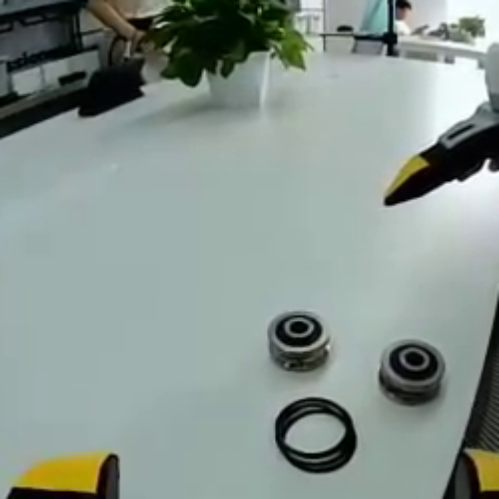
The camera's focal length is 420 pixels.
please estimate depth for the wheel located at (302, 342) 27.5 centimeters.
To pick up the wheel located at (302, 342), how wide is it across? 4.1 centimeters.
